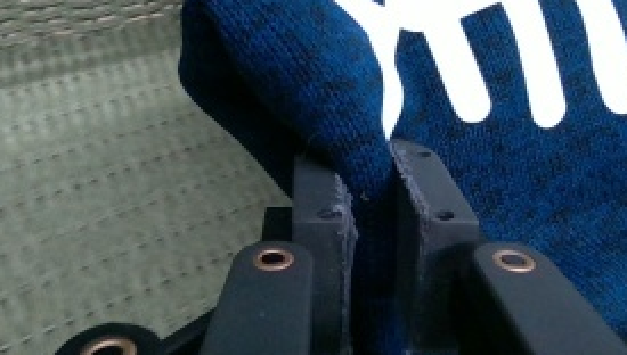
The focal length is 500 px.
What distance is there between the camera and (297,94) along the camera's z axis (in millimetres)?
92

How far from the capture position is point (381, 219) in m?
0.094

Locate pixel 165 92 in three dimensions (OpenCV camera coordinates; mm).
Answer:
(-103, -60, 342)

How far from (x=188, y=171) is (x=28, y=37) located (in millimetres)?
145

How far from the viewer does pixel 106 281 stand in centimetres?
28.1

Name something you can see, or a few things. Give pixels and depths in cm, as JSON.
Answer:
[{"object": "knit fabric", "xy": [473, 83], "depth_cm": 12.5}]

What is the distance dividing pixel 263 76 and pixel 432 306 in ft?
0.164

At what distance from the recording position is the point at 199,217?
31.0 cm

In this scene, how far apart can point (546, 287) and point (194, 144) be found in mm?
289

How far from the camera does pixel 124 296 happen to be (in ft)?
0.918

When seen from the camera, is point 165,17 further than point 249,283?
Yes

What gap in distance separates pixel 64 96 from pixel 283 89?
283mm

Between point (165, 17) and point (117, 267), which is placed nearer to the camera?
point (117, 267)

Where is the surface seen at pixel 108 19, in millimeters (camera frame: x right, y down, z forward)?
(-145, -113, 346)

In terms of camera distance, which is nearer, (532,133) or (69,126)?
(532,133)

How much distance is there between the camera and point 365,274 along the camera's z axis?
97 mm

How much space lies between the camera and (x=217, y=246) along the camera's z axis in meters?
0.304

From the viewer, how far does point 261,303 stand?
6.3 centimetres
